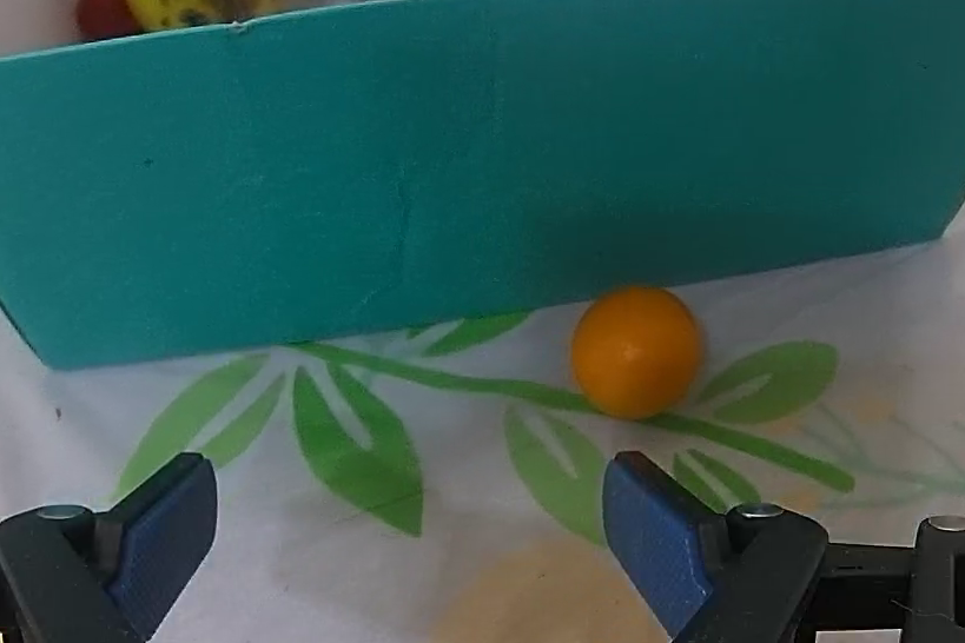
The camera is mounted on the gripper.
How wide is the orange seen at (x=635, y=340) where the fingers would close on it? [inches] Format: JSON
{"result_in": 1.3}
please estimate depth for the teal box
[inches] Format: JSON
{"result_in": 7.1}
